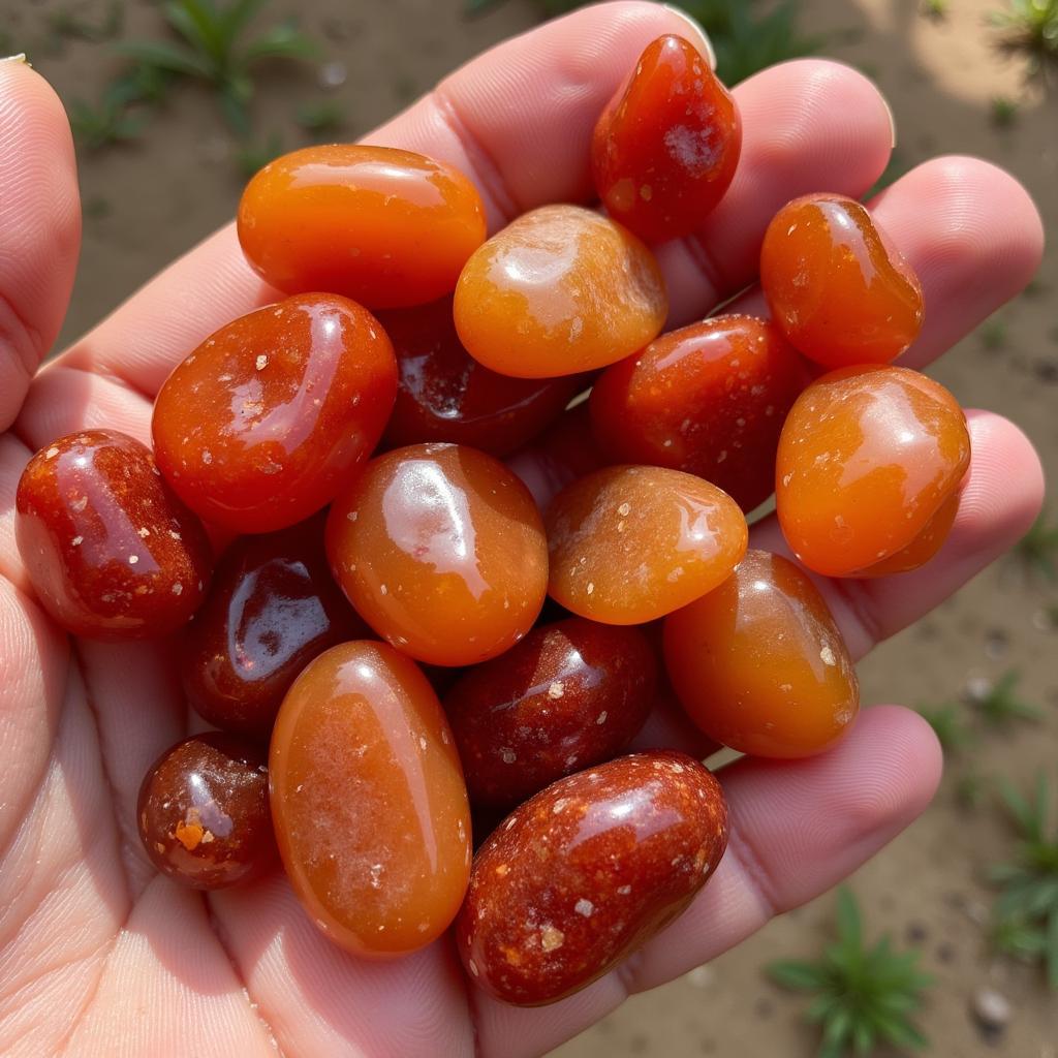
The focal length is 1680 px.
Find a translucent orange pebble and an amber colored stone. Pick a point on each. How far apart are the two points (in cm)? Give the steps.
Translucent orange pebble: at (361, 224), depth ≈ 18.2 cm
Amber colored stone: at (370, 801), depth ≈ 17.1 cm
Gap in the image plane ≈ 6.1 cm
Depth gap = 18.2 − 17.1 = 1.1 cm
Distance = √(gap in the image plane² + depth gap²) = √(6.1² + 1.1²) = 6.2 cm
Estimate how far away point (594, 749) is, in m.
0.18
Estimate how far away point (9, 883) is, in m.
0.17
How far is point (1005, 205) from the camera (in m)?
0.20
